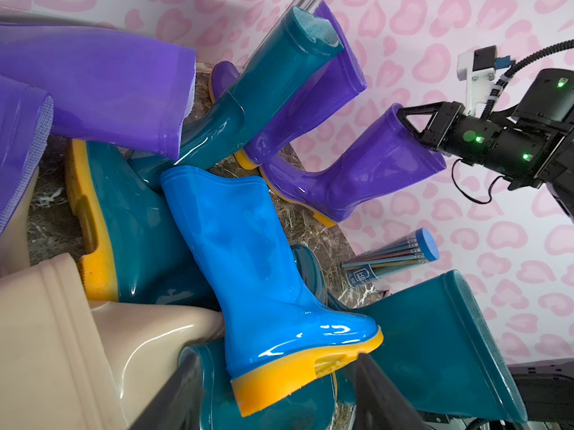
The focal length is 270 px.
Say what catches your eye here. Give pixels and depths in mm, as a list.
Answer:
- purple rain boot (363, 174): 520 mm
- blue boot (247, 266): 298 mm

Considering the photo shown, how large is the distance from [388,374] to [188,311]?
0.299 meters

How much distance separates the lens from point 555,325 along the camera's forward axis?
0.668 meters

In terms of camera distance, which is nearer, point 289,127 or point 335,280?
point 289,127

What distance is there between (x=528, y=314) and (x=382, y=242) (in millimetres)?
372

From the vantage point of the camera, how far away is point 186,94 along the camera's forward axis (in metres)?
0.304

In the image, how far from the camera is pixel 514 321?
0.706 m

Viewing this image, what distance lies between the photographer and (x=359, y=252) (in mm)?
835

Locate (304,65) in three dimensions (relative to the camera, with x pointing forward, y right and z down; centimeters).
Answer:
(32.1, 2.0, -16.7)

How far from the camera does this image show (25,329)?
0.161 m

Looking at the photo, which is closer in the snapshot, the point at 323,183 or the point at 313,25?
the point at 313,25

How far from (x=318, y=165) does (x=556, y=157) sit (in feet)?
1.718

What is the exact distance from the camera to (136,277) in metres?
0.276

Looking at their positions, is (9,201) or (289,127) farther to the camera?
(289,127)

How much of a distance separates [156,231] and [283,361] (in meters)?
0.195

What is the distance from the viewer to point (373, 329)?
13.63 inches

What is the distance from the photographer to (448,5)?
554 millimetres

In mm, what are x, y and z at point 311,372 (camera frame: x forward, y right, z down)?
(258, 23, 141)
